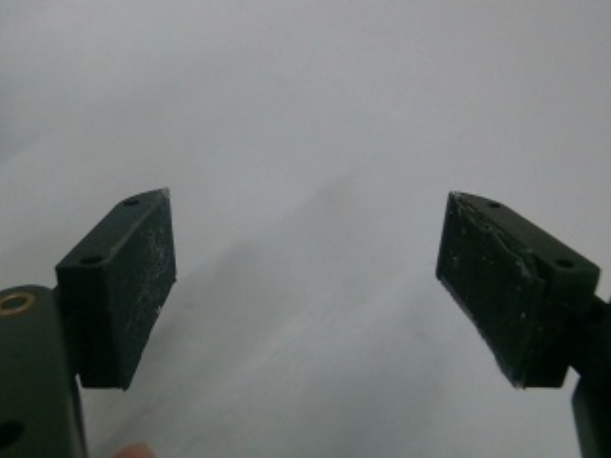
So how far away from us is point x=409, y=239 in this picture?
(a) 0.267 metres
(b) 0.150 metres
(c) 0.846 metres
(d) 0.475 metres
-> (b) 0.150 metres
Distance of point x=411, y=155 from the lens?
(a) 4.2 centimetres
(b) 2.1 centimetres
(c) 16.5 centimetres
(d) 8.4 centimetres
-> (c) 16.5 centimetres
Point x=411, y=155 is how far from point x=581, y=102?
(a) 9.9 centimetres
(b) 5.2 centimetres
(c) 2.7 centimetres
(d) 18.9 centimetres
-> (a) 9.9 centimetres
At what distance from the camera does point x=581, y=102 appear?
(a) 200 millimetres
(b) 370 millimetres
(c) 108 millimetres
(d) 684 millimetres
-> (a) 200 millimetres
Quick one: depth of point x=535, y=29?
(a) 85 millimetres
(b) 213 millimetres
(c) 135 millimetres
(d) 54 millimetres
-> (b) 213 millimetres
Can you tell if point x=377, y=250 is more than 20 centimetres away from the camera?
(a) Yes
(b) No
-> (b) No
